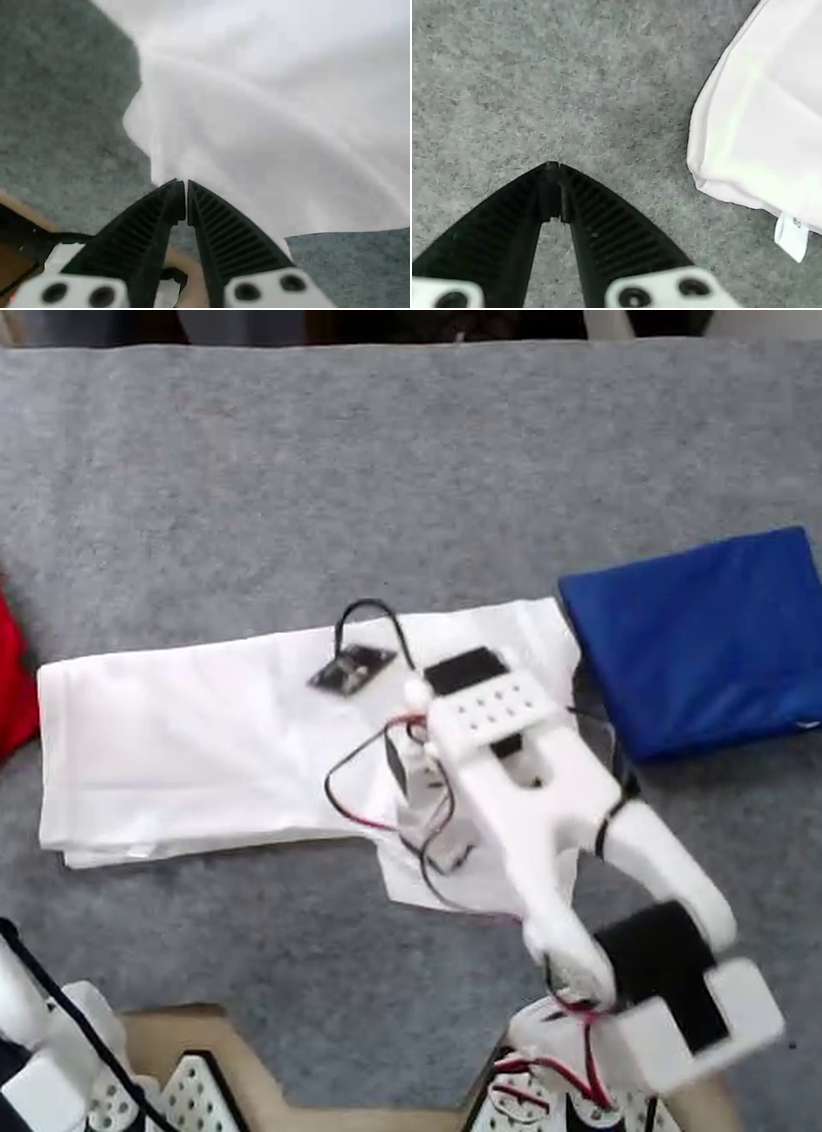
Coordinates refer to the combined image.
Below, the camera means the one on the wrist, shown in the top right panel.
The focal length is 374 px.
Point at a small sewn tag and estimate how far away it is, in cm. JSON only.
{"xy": [792, 237], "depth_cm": 15.5}
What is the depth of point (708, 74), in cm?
15.0
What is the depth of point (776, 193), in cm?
14.9
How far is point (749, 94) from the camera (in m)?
0.144
